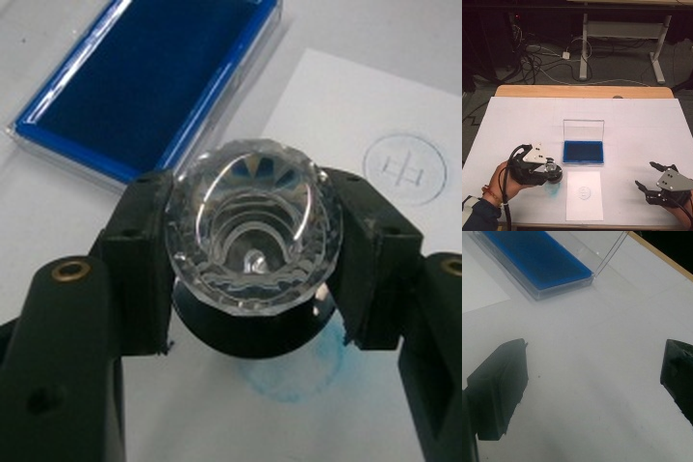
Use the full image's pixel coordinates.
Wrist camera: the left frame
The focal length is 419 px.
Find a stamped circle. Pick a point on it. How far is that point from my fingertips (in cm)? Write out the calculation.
Where the fingertips would meet: pixel (242, 213), depth ≈ 10.8 cm
Stamped circle: pixel (403, 168), depth ≈ 20.2 cm
Forward = object depth − fingertip depth = 20.2 − 10.8 = 9.4 cm
Right of the fingertips ≈ 8.2 cm
Down from the fingertips ≈ -2.6 cm
Total distance = √(forward² + right² + down²) = √(9.4² + 8.2² + (-2.6)²) = 12.7 cm
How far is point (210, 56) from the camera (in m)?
0.213
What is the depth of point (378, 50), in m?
0.228
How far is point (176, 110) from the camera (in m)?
0.203
